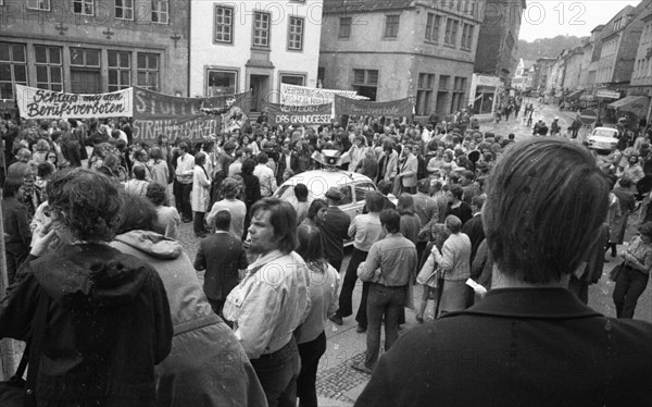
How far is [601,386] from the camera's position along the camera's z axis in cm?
103

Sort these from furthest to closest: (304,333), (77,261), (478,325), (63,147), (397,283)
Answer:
(63,147) → (397,283) → (304,333) → (77,261) → (478,325)

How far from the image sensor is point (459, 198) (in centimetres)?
754

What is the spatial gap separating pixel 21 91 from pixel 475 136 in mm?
14017

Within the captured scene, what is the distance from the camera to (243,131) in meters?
14.9

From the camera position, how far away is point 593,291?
820 cm

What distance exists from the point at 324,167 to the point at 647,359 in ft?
31.2

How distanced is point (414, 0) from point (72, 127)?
2335 cm

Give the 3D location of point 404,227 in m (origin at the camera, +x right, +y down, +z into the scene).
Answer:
(1.09, 0.34, 6.52)

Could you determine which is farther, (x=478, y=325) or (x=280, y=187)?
(x=280, y=187)

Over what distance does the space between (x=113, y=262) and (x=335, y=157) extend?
25.9ft

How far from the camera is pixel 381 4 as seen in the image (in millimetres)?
31359

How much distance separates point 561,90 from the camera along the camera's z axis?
72188 millimetres

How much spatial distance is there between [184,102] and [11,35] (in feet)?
46.6

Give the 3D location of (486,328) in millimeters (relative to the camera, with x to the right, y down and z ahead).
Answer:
(351, 272, 1033)

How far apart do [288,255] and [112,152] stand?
6895 mm

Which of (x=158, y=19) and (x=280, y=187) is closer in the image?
(x=280, y=187)

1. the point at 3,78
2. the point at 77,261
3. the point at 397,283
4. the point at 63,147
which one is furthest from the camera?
the point at 3,78

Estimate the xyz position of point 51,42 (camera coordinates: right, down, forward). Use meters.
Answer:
(-13.00, -7.60, 22.36)

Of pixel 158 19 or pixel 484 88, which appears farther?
pixel 484 88

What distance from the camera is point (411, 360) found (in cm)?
106

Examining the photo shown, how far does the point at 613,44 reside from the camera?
53.7 meters

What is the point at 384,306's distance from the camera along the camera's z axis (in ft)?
16.8
